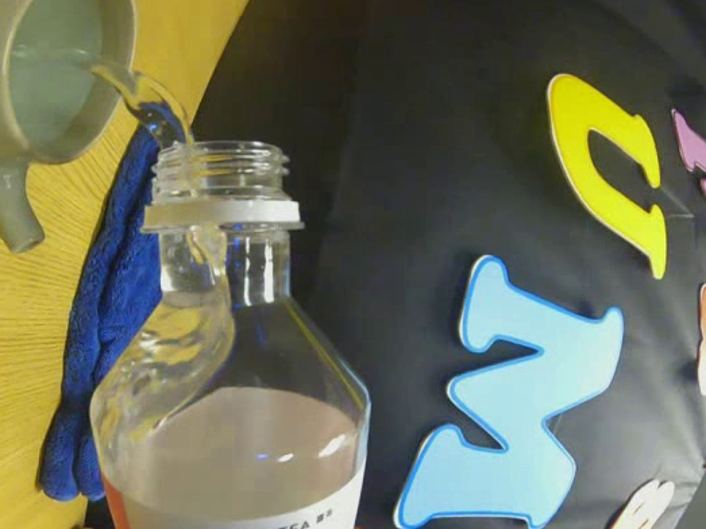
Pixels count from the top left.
what is distance of pixel (466,118) to the camera
In mm, please. Answer in JSON.
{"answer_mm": 581}

Camera-to-pixel (435,89) range? In mm, please. Answer in JSON.
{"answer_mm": 582}

So how far away from us is pixel (397,142) in this picture? In mm, please. Answer in JSON.
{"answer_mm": 542}

